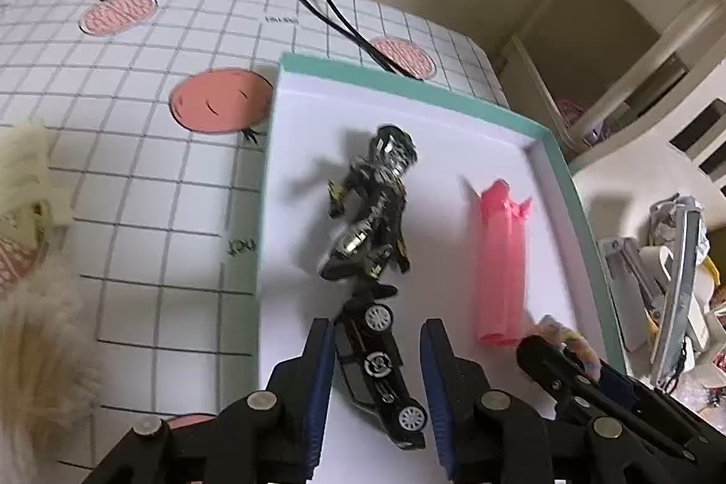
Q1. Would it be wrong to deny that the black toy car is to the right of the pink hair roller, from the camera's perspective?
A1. No

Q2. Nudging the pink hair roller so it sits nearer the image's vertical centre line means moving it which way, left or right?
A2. Left

